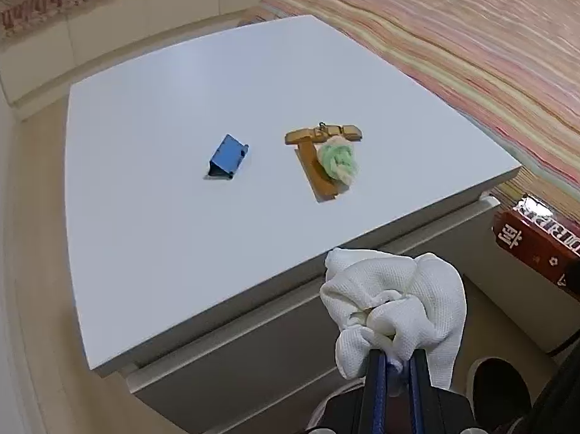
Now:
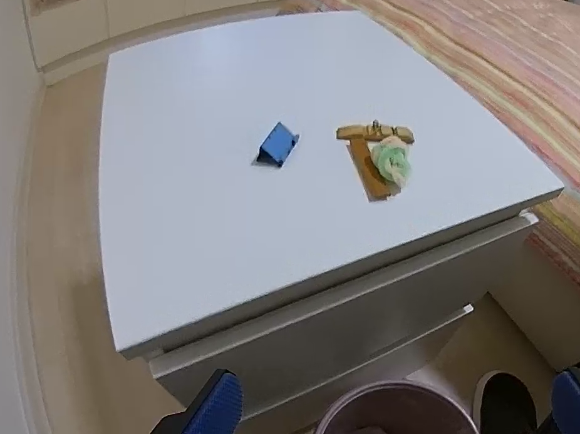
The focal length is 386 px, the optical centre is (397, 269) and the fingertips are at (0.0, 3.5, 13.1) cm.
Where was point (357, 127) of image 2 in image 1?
[305, 130]
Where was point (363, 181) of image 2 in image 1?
[311, 183]
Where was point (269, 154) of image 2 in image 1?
[219, 167]
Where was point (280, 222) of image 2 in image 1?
[232, 232]
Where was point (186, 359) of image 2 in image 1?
[161, 372]
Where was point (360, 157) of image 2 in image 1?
[308, 159]
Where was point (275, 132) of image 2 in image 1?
[224, 144]
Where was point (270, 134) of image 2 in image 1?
[219, 147]
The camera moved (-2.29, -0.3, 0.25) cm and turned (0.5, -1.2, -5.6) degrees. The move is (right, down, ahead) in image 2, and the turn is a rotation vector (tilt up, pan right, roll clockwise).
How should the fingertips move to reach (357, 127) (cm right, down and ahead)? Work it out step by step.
In image 1: (305, 130)
Lens distortion: too large to triangulate
Depth ≈ 27.8 cm
Right of the camera ≈ -3.0 cm
Down from the camera ≈ -10.8 cm
Offset = (right, down, depth) - fingertips = (-3.0, -10.8, 27.8) - (0.0, 3.5, 13.1) = (-3.0, -14.3, 14.7) cm
Would closing now pinch that exact spot? no
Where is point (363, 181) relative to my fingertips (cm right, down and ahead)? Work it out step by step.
In image 1: (311, 183)
Lens distortion: small
With the camera's turn undone = (311, 183) rotated by (-0.5, 1.2, 5.6) degrees = (328, 179)
Shift in x = 328 - 363 = -35 px
Pixels from centre = 328 - 397 = -69 px
Depth = (focal length · move right - pixels from centre · move ahead) / shift = (386 · (-2.29) - (-69) · 0.25) / (-35) = (-883.94 - (-17.25)) / (-35) = -866.69 / (-35) = 24.8 cm
Right of the camera = (x - centre x) · depth / focal length = (363 - 397) · 24.8 / 386 = -2.2 cm
Down from the camera = (y - centre y) · depth / focal length = (181 - 269) · 24.8 / 386 = -5.7 cm
Offset = (right, down, depth) - fingertips = (-2.2, -5.7, 24.8) - (0.0, 3.5, 13.1) = (-2.2, -9.2, 11.7) cm
Would closing now pinch that exact spot? no
